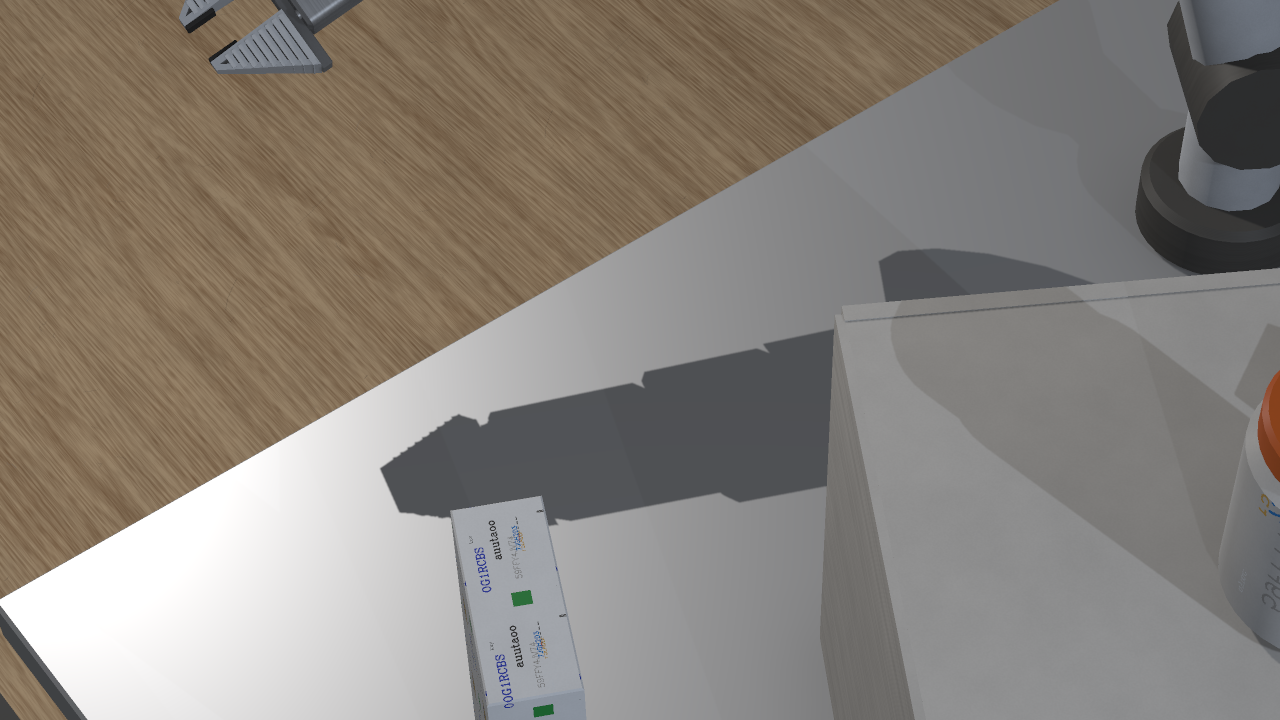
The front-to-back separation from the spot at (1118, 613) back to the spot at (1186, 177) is 0.4 metres.
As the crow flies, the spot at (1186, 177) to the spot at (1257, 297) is 0.3 metres.
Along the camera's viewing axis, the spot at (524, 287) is 2.4 metres out.
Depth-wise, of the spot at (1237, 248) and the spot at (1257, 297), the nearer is the spot at (1257, 297).
